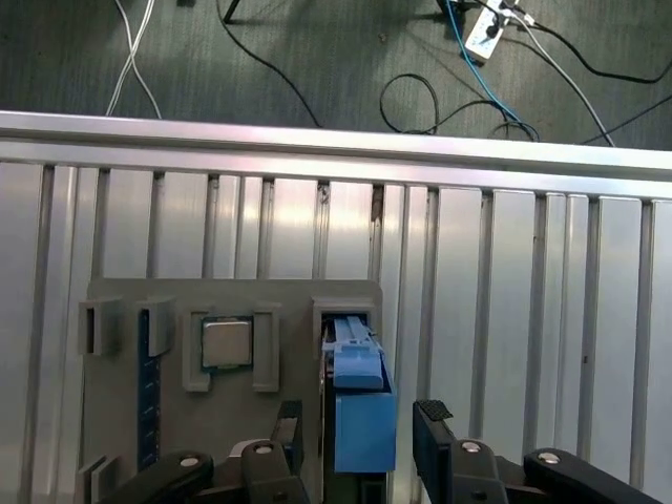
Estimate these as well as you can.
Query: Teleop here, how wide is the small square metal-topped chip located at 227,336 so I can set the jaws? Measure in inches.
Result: about 1.3 in
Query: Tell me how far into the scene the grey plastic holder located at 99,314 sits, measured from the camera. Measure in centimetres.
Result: about 26.8 cm
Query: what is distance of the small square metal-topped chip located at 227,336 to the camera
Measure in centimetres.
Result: about 28.1 cm
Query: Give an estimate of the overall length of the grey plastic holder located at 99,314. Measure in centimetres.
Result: about 3.6 cm
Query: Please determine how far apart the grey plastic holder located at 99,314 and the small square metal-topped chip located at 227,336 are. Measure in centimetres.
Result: about 8.3 cm
